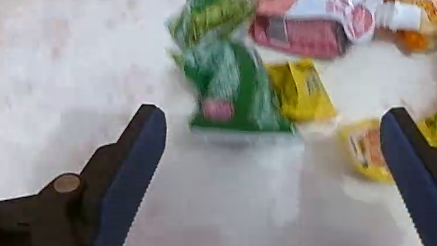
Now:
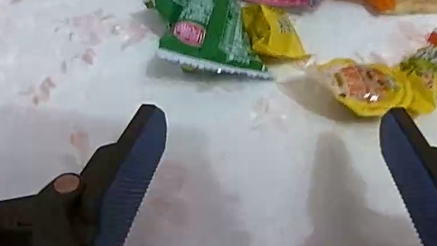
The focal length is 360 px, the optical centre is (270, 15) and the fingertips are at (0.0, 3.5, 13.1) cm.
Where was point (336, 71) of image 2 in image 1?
[361, 136]
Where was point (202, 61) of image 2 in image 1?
[233, 131]
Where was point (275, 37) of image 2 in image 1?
[303, 99]
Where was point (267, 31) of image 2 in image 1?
[295, 94]
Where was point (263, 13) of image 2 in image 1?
[291, 73]
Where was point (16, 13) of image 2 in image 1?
[55, 69]
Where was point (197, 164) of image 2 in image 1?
[228, 226]
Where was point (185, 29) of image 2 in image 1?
[214, 107]
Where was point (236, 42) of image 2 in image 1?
[265, 111]
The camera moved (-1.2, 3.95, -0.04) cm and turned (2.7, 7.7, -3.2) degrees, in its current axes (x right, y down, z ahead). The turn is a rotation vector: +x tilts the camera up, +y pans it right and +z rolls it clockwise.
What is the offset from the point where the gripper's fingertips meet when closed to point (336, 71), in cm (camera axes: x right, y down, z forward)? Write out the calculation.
Same point in image 1: (361, 136)
Lens distortion: too large to triangulate
Estimated depth ≈ 15.3 cm
Right of the camera = (x - centre x) * depth / focal length = (336 - 270) * 15.3 / 360 = 2.8 cm
Down from the camera = (y - centre y) * depth / focal length = (71 - 15) * 15.3 / 360 = 2.4 cm
From the fingertips = (right, down, depth) - fingertips = (2.8, 2.4, 15.3) - (0.0, 3.5, 13.1) = (2.8, -1.1, 2.2) cm
Is that point where the fingertips would close? no
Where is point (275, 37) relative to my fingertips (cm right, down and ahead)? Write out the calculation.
Same point in image 1: (303, 99)
Lens distortion: small
With the camera's turn undone = (303, 99) rotated by (-2.7, -7.7, 3.2) degrees = (249, 117)
Disparity in y = 117 - 37 = 80 px
Pixels from centre = 117 - 15 = 102 px
Depth = (focal length * move down - pixels from centre * move ahead) / disparity = (360 * 3.95 - 102 * (-0.04)) / 80 = (1422 - (-4.08)) / 80 = 1426.08 / 80 = 17.8 cm
Right of the camera = (x - centre x) * depth / focal length = (275 - 270) * 17.8 / 360 = 0.2 cm
Down from the camera = (y - centre y) * depth / focal length = (37 - 15) * 17.8 / 360 = 1.1 cm
From the fingertips = (right, down, depth) - fingertips = (0.2, 1.1, 17.8) - (0.0, 3.5, 13.1) = (0.2, -2.4, 4.7) cm
Is that point where the fingertips would close? no
